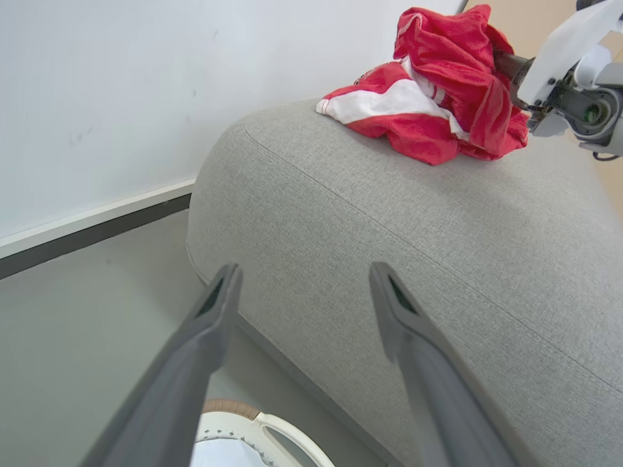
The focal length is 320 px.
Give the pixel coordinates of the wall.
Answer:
[45,98]

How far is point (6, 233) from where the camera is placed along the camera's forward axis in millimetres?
428

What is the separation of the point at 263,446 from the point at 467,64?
44.3 cm

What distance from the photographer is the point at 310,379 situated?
1.336ft

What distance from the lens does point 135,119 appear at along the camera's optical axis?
0.501m

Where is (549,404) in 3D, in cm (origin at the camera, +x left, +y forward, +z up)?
(-19.7, 25.4, -14.1)

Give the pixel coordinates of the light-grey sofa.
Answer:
(401, 273)

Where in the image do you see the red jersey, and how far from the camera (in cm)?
(441,98), 34.8 cm

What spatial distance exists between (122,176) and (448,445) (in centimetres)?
61.7

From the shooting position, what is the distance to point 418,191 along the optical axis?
33.2 cm

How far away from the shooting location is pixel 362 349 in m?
0.322

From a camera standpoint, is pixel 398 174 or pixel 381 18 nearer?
pixel 398 174

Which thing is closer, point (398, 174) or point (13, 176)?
point (398, 174)

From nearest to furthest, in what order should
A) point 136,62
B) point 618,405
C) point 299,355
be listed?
point 618,405, point 299,355, point 136,62

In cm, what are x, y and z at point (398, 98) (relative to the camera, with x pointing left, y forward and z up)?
(-9.3, 34.9, 14.5)

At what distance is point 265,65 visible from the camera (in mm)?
667

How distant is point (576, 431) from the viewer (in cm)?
25.0

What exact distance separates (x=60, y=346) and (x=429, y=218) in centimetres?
50.9

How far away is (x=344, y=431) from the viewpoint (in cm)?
46.1

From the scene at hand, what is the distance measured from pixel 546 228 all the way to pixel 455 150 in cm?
13.1
